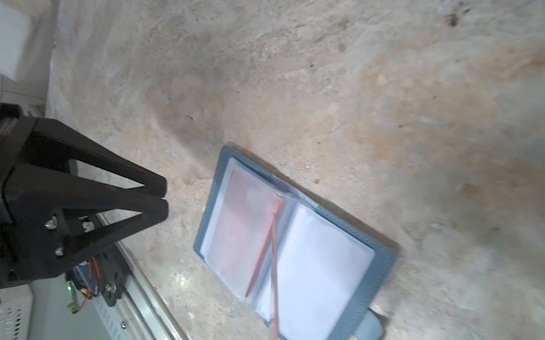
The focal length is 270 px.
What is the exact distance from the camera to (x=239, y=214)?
218mm

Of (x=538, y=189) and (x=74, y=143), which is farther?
(x=74, y=143)

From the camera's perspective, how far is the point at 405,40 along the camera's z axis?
169 mm

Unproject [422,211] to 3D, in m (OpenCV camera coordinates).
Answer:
(0.087, 0.024, 0.159)

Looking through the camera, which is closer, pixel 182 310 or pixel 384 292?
pixel 384 292

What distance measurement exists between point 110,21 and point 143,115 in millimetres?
129

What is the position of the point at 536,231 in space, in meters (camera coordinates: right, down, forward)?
(0.126, 0.028, 0.131)

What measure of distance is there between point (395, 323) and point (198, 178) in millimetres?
201

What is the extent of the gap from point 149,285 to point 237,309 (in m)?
0.140

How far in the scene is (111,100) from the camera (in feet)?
1.184

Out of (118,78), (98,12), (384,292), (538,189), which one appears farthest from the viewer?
(98,12)

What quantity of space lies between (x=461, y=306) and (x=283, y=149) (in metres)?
0.145

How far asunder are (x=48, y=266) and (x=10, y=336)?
2.162ft

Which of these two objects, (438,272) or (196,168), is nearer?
(438,272)

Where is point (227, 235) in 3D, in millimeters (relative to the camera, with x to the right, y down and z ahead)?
(-38, 52, 224)

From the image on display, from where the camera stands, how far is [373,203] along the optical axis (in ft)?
0.571

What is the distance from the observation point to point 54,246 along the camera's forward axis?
14.7 centimetres

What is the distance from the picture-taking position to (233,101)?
0.243 m

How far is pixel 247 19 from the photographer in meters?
0.237

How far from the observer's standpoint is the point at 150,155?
313 millimetres

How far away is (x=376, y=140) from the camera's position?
0.175 meters

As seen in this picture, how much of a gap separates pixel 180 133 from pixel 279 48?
128 millimetres

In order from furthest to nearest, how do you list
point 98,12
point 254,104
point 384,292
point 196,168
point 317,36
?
point 98,12 > point 196,168 > point 254,104 > point 317,36 > point 384,292
